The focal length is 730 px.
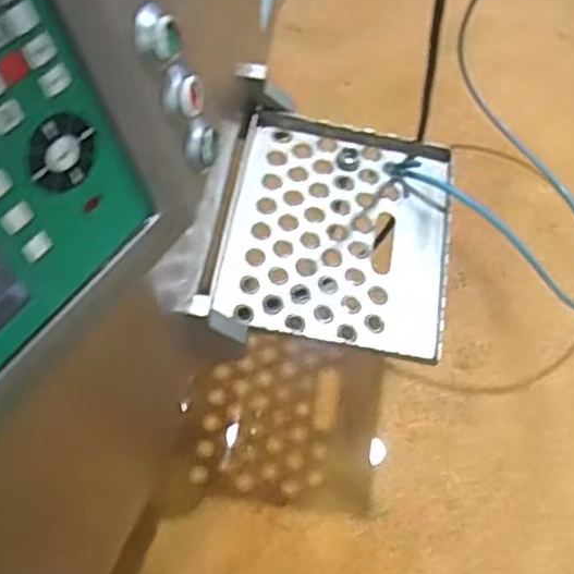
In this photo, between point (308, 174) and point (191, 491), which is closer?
point (308, 174)

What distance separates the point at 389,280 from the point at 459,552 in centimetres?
56.5

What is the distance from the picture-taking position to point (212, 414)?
4.876 ft

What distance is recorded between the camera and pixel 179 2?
115.7 centimetres

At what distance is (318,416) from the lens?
1.50 meters

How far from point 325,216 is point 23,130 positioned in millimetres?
837

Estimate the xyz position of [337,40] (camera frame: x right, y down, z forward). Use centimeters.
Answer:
(14.4, -70.6, 209.4)

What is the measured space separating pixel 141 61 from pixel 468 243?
134.6 cm

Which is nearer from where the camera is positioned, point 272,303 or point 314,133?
point 272,303

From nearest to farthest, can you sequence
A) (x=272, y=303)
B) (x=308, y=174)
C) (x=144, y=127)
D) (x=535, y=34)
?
(x=144, y=127) → (x=272, y=303) → (x=308, y=174) → (x=535, y=34)

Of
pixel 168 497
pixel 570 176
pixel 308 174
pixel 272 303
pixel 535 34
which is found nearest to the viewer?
pixel 272 303

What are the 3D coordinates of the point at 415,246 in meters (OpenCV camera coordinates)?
(0.215, -0.067, 1.216)

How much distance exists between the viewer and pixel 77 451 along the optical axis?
964mm

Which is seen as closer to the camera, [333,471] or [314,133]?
[314,133]

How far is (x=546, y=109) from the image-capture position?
80.81 inches

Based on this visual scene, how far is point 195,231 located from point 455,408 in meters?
0.75

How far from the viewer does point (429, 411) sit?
151.5cm

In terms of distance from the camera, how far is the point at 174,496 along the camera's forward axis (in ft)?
4.55

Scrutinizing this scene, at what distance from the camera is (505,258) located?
5.587 ft

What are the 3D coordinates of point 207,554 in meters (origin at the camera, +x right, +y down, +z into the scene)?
(-0.145, 0.489, 1.351)

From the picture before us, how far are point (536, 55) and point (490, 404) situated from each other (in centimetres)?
114.1

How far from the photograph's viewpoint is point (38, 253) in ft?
1.52

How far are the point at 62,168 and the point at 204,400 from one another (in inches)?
43.20
